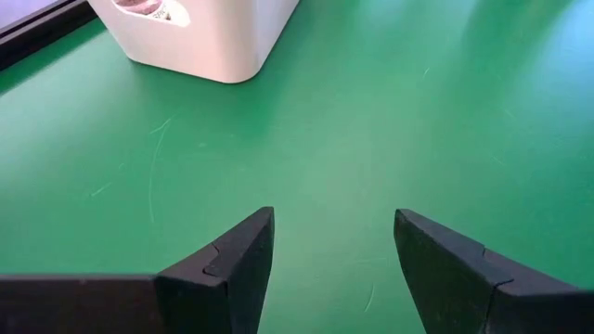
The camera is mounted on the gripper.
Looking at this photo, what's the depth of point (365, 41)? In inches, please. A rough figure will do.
It's roughly 11 in from the lens.

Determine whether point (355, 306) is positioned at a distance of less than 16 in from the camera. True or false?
True.

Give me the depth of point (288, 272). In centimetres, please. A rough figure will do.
It's roughly 17 cm from the lens.

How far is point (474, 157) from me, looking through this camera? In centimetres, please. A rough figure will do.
About 22 cm from the camera.

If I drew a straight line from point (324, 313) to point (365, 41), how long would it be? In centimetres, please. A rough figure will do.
That's roughly 24 cm.

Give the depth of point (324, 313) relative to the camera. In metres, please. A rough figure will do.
Maybe 0.16 m.

